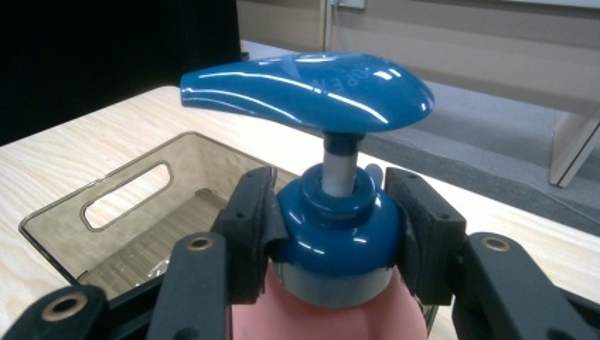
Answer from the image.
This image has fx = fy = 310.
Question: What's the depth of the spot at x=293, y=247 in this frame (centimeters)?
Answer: Roughly 7.0 cm

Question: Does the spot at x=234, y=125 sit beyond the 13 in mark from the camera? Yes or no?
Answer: Yes

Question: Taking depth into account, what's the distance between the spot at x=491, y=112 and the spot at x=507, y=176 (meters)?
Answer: Roughly 0.661 m

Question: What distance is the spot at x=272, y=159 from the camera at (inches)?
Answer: Roughly 16.0 in

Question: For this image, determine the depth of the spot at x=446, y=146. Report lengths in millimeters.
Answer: Roughly 1608 mm

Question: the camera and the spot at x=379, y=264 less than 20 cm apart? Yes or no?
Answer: Yes

